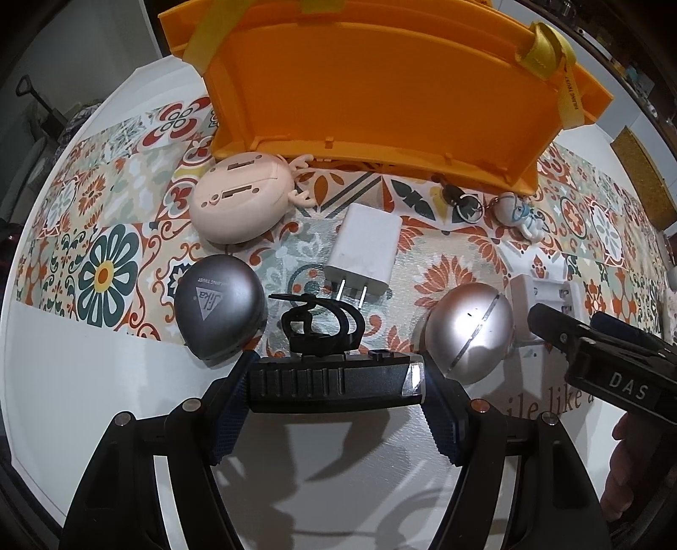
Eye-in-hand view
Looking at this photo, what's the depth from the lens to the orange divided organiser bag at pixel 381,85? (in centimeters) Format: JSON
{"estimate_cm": 12.1}

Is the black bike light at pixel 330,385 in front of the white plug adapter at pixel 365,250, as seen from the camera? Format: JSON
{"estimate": true}

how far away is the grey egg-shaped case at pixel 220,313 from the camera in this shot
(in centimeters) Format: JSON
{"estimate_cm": 12.6}

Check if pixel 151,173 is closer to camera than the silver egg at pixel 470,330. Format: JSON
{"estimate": false}

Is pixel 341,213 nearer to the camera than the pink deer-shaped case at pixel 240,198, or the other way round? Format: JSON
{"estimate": "pink deer-shaped case at pixel 240,198"}

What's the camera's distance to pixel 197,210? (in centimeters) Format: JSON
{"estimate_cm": 13.6}

